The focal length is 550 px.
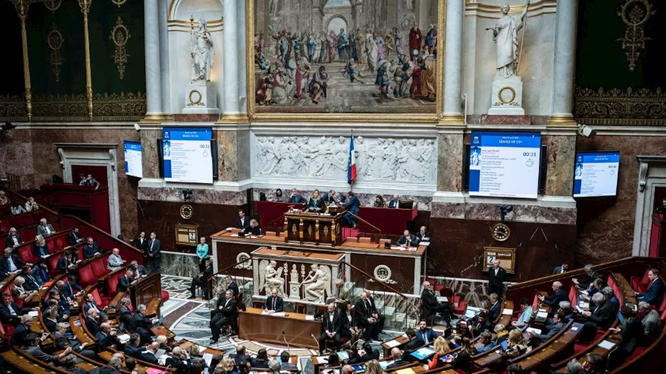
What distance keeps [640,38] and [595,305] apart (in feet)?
27.0

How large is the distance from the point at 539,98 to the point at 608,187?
10.1ft

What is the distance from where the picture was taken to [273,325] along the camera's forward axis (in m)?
12.6

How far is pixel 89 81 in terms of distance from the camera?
2022 cm

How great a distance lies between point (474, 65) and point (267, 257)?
8.10 m

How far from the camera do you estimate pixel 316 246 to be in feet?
48.4

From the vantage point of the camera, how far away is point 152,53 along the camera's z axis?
734 inches

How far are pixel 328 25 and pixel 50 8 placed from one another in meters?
10.9

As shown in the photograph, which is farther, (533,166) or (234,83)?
(234,83)

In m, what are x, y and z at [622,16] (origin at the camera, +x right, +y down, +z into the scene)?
(7.78, -4.58, 14.70)

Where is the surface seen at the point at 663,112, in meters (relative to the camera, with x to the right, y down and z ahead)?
(8.83, -1.99, 14.56)

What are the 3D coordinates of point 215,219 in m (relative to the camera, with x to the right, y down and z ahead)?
(-3.85, 1.06, 17.90)

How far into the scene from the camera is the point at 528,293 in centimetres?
1370

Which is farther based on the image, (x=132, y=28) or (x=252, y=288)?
(x=132, y=28)

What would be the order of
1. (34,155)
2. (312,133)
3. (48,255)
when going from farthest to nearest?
(34,155) → (312,133) → (48,255)

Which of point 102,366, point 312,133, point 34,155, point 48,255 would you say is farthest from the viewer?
point 34,155

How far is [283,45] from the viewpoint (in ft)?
58.4

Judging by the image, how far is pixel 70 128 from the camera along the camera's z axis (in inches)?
812

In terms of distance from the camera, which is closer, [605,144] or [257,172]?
[605,144]

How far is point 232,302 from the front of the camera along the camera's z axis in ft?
42.0

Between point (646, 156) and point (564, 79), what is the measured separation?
9.91ft

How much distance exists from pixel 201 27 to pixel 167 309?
9097mm

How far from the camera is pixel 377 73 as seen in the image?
16894 millimetres
